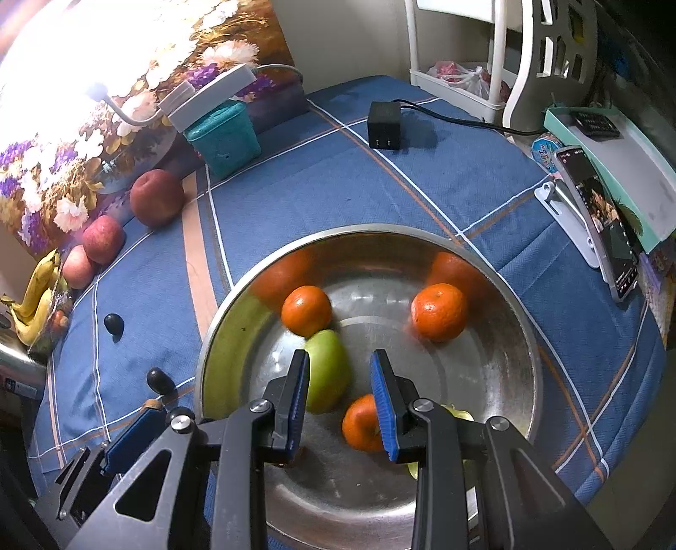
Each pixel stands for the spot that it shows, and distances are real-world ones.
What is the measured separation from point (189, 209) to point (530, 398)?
1.280 feet

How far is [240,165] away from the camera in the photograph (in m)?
0.296

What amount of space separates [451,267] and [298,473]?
0.182m

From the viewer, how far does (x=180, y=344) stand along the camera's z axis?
0.206 meters

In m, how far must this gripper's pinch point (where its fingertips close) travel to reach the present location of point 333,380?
0.034

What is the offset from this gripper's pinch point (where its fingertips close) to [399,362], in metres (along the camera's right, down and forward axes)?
(0.043, 0.013, 0.043)

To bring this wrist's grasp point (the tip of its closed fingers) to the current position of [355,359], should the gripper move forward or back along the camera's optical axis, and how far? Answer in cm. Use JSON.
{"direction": "forward", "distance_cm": 5.0}

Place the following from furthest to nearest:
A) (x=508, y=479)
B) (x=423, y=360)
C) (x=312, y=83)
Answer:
(x=312, y=83) → (x=423, y=360) → (x=508, y=479)

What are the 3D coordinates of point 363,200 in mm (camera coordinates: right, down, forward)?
(26, -87, 238)

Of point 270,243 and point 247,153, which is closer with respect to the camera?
point 270,243

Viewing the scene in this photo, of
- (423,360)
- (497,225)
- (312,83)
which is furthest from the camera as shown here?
(312,83)

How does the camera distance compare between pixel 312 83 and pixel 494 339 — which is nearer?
pixel 494 339

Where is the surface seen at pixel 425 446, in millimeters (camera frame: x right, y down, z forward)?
(27, 47, 65)

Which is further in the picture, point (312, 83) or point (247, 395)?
point (312, 83)

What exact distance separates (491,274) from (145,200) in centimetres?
36.3

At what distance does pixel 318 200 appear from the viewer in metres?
0.247

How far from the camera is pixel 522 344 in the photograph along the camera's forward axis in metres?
0.133

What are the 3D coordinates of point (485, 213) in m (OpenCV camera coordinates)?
(0.142, -0.074, 0.210)

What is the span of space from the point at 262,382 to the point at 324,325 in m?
0.066

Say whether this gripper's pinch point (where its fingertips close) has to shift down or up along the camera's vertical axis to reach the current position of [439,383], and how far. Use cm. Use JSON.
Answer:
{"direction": "down", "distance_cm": 2.7}

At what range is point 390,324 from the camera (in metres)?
0.185

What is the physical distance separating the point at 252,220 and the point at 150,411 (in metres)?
0.201

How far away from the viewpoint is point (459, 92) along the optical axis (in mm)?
318

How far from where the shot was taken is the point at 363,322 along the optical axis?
0.189 meters

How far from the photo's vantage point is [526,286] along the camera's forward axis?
175mm

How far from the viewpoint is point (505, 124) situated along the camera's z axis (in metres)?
0.250

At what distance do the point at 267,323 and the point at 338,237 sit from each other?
8.4cm
